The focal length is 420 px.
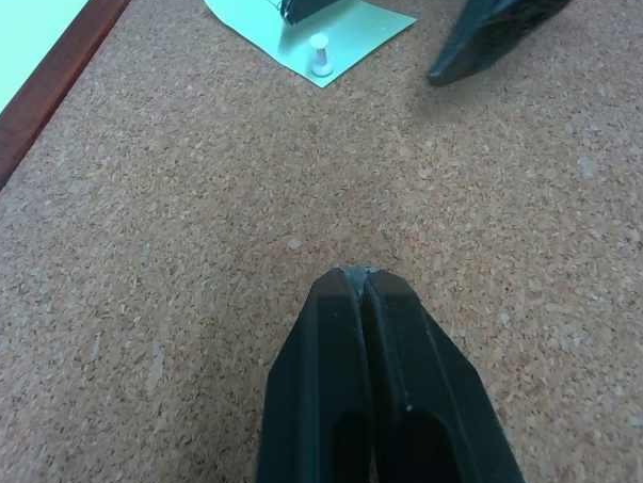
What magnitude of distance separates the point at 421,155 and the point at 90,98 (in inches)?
4.72

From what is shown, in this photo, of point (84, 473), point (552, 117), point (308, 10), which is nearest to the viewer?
point (84, 473)

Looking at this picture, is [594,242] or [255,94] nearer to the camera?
[594,242]

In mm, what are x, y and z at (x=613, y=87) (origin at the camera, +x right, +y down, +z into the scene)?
(95, -50, 135)

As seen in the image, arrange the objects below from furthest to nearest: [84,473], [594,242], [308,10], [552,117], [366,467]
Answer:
[308,10] → [552,117] → [594,242] → [84,473] → [366,467]

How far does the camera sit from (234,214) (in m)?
0.12

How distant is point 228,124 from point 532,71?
10.4 cm

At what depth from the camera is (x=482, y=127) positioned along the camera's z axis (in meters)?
0.13

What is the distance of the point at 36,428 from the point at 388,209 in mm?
99

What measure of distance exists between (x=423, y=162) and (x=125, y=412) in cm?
10.1

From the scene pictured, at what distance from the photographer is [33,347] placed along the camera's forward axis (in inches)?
3.99

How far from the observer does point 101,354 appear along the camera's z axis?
0.326 ft

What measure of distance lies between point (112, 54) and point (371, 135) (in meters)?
0.11

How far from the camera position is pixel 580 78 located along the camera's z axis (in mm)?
138

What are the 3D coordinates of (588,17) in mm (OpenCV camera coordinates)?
(100, -84, 156)

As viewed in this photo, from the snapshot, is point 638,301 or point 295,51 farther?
point 295,51

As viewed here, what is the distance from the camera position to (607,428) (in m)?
0.08

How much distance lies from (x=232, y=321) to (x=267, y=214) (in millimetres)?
32

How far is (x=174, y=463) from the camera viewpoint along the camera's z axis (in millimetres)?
86

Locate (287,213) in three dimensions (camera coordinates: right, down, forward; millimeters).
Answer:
(-9, -8, 118)

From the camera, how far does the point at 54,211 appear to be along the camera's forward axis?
124mm

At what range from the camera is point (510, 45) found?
0.358 feet

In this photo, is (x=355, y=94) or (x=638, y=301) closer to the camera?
(x=638, y=301)
